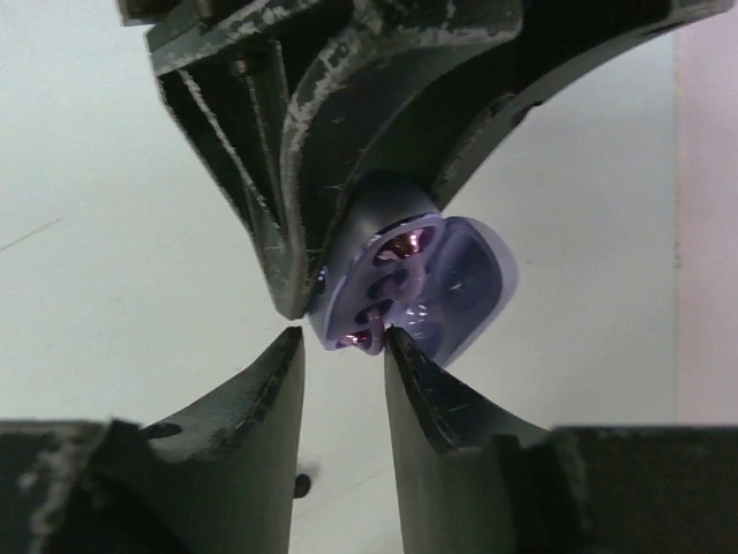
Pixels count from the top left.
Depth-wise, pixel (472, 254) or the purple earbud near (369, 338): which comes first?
In the depth comparison of pixel (472, 254) and the purple earbud near (369, 338), the closer one is pixel (472, 254).
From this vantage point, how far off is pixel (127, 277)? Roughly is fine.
The distance between the lens and pixel (127, 277) is 31cm.
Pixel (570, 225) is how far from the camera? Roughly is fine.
Along the camera's viewing axis, pixel (570, 225) is 52cm out.
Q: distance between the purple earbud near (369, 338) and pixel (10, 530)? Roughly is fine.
The segment joining the purple earbud near (369, 338) and pixel (10, 530) has a length of 13cm.
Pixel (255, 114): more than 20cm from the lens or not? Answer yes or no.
No
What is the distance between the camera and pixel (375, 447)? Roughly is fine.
Along the camera's viewing axis, pixel (375, 447) is 42cm out.
